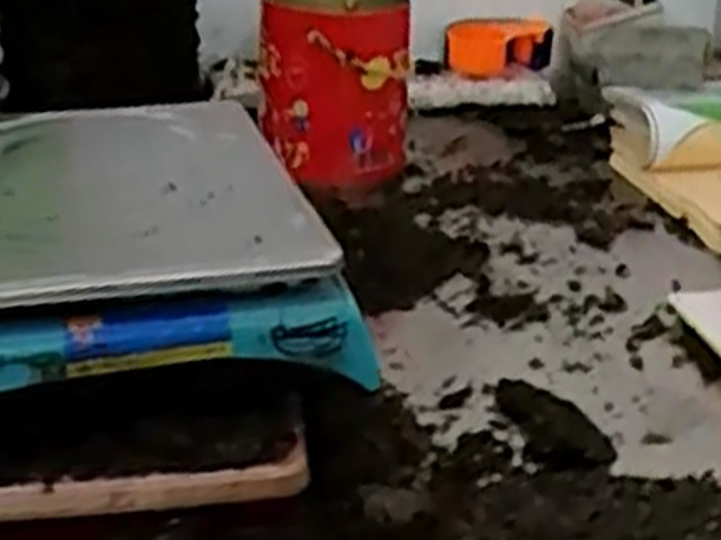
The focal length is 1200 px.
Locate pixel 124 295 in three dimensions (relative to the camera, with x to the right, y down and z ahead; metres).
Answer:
(-0.132, 0.014, 0.674)

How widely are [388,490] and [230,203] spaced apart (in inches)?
8.28

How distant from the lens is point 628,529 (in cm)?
63.9

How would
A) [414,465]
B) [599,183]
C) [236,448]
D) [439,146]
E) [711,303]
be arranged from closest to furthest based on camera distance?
1. [236,448]
2. [414,465]
3. [711,303]
4. [599,183]
5. [439,146]

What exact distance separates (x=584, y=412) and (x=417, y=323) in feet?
0.618

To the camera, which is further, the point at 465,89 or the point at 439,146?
the point at 465,89

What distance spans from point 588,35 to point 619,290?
2.002 feet

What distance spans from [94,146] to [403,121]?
1.803ft

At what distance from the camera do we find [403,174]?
1.317m

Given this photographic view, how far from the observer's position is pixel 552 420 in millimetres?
831

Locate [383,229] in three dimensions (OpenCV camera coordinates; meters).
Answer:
(0.023, -0.039, 1.165)

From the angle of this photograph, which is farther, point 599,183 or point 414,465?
point 599,183

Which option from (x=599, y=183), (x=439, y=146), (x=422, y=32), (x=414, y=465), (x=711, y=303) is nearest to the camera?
(x=414, y=465)

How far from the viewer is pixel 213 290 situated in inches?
26.69

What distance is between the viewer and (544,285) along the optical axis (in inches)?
41.74

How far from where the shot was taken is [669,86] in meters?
1.410

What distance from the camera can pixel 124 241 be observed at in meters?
0.716

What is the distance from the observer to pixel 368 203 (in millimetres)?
1271

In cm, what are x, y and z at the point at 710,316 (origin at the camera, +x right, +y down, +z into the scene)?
(29.5, 3.9, 100.4)

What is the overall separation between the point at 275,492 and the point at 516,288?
44.0cm

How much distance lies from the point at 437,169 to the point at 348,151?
0.125 m

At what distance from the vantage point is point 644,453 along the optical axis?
816 millimetres

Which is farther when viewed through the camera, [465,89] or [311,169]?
[465,89]
